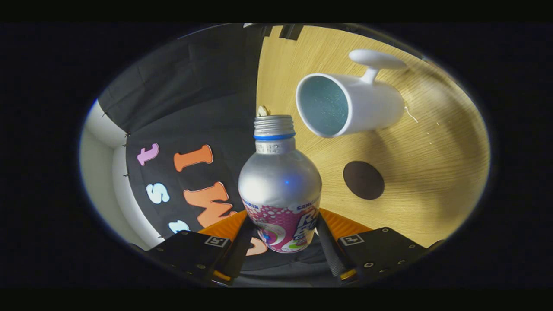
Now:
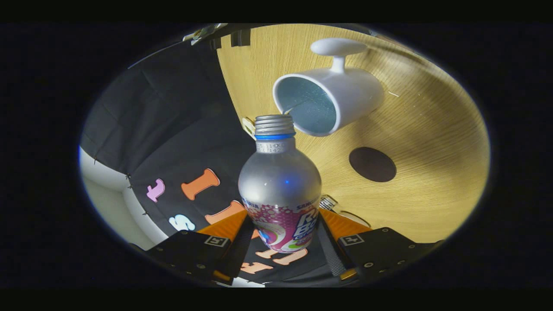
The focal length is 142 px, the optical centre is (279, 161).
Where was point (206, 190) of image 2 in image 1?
[196, 165]
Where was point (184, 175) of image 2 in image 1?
[181, 145]
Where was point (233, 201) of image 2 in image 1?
[217, 182]
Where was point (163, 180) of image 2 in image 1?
[159, 146]
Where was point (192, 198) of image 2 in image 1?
[179, 169]
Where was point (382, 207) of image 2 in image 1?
hidden
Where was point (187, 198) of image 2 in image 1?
[175, 168]
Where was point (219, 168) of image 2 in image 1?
[217, 147]
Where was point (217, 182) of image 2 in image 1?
[210, 160]
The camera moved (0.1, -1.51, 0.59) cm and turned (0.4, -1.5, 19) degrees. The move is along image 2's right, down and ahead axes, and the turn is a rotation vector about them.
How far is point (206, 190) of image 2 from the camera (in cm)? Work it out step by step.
Same point in image 1: (196, 165)
Lens distortion: too large to triangulate
Depth by eye ≈ 58.4 cm
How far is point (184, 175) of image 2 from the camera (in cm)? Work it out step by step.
Same point in image 1: (181, 145)
Lens distortion: too large to triangulate
Depth by eye ≈ 56.4 cm
